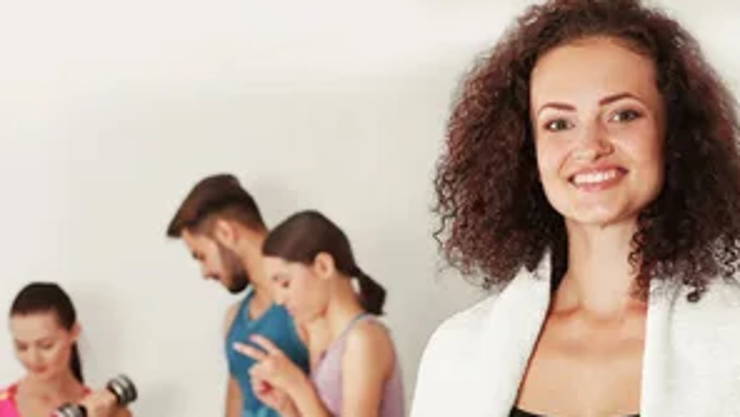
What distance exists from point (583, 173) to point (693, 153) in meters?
0.13

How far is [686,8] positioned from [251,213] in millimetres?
971

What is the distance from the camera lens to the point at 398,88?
11.4 ft

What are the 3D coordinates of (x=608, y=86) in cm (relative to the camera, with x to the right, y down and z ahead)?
(27, -14, 198)

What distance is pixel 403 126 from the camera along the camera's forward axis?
3.49 meters

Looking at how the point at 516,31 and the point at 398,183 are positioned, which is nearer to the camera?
the point at 516,31

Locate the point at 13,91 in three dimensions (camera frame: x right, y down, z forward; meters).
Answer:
(-0.68, -0.23, 3.32)

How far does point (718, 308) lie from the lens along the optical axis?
6.29 feet

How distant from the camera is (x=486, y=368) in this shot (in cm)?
197

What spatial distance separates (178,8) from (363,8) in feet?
1.21

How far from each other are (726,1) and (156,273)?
4.15 feet

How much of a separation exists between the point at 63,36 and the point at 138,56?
0.15m

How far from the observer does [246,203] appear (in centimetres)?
338

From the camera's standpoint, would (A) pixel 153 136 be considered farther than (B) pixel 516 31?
Yes

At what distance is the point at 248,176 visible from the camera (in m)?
3.42

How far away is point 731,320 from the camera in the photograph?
74.7 inches

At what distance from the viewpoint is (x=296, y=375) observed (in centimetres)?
317

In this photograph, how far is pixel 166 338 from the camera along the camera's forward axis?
3.37 meters

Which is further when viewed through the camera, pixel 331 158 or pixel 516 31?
pixel 331 158

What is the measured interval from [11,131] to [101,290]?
35cm

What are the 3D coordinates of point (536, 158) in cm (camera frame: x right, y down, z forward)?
(19, -6, 205)
